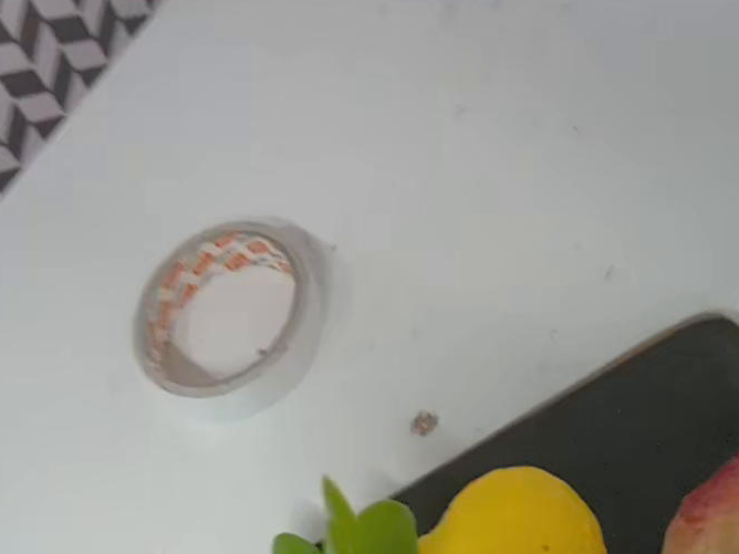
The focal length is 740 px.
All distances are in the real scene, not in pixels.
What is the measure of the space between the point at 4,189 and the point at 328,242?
0.266 m

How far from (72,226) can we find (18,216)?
45 millimetres

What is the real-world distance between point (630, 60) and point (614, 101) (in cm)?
2.3

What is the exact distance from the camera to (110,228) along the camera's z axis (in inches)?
16.60

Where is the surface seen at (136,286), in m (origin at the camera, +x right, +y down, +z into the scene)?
(-0.124, 0.004, 0.392)

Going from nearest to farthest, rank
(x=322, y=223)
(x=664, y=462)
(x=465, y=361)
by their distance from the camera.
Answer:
(x=664, y=462)
(x=465, y=361)
(x=322, y=223)

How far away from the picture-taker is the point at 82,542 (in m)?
0.316

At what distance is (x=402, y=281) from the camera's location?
1.190ft

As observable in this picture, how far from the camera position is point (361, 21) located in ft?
1.522

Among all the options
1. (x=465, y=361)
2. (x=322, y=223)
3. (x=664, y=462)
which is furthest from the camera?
(x=322, y=223)

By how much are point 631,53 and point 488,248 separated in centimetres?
11.3

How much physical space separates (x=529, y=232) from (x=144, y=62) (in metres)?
0.273

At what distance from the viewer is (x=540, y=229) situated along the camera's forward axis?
1.194ft

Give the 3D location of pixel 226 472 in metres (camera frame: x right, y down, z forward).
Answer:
(-0.063, 0.082, 0.324)

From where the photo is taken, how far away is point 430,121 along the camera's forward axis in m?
0.412

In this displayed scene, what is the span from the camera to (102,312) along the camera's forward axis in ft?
1.277

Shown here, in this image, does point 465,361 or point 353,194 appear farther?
point 353,194

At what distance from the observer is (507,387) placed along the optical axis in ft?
1.063

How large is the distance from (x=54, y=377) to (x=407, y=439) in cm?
19.0

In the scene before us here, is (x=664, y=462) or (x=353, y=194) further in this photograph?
(x=353, y=194)

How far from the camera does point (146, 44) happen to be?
501 millimetres

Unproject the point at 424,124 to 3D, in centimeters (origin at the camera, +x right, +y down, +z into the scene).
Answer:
(2.3, -6.8, 41.1)

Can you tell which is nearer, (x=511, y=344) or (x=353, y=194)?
(x=511, y=344)
